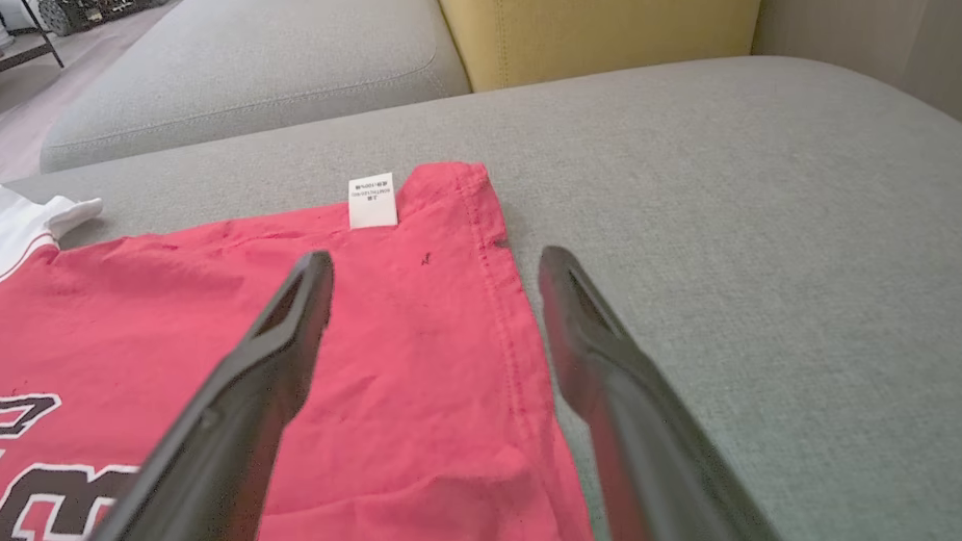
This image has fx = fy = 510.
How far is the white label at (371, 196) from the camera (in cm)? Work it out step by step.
Real size ≈ 2.9 cm
Edges: (369, 176), (374, 226)
Size in pixels = sqrt((374 - 369)^2 + (226 - 176)^2) = 50 px
Depth = focal length * real size / size in pixels = 510 * 2.9 / 50 = 29.6 cm
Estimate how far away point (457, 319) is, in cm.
22.4
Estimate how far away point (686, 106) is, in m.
0.356
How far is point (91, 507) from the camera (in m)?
0.188
